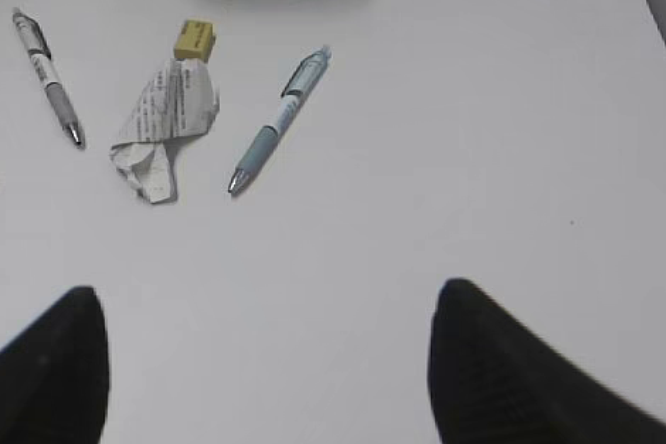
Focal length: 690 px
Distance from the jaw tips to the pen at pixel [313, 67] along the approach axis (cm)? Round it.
37 cm from the fingertips.
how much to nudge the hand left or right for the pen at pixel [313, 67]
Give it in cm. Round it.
Close to 3 cm right.
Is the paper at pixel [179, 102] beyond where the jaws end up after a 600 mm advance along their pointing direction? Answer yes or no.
no
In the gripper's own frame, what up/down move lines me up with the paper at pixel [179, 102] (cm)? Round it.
Move the gripper 6 cm down.
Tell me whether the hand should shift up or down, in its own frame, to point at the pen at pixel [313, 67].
It's down.
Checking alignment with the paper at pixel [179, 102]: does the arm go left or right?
I'm going with left.
